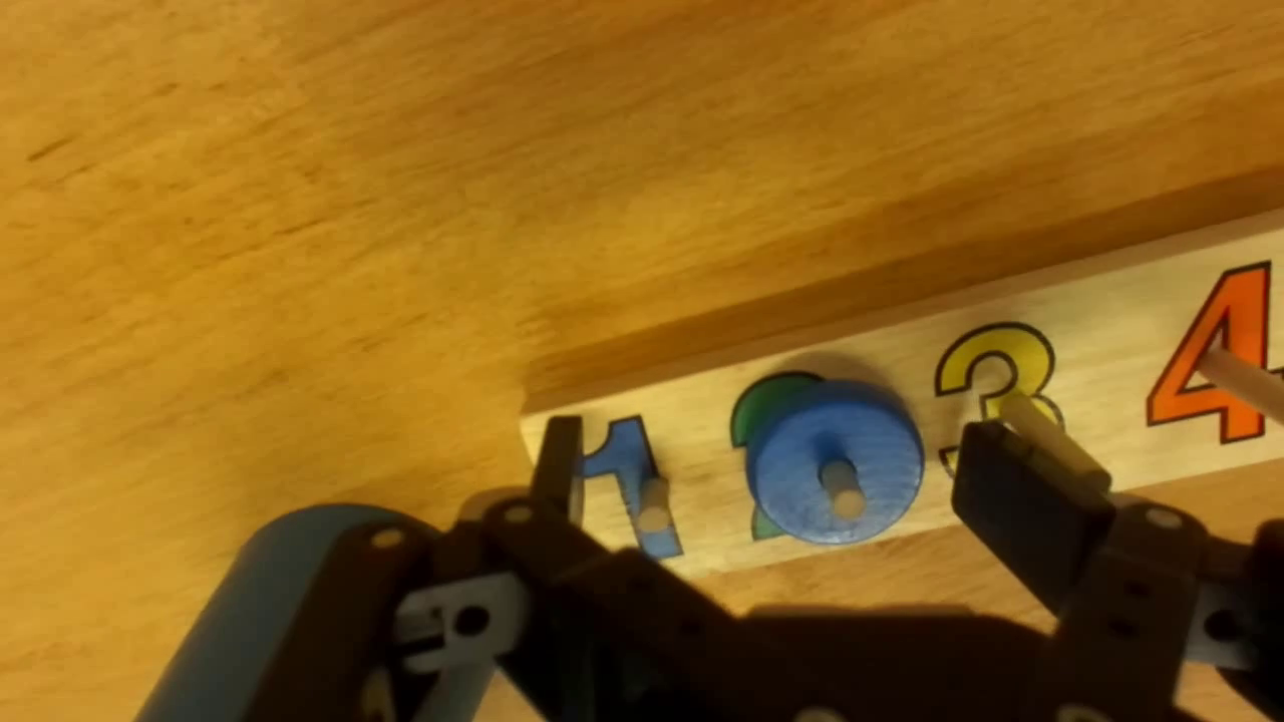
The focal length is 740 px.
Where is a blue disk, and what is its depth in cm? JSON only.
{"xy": [845, 419], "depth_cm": 15.6}
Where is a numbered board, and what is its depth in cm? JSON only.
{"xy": [1085, 334], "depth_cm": 15.6}
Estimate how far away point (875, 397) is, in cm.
15.7
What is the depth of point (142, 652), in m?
0.213
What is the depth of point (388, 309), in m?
0.170
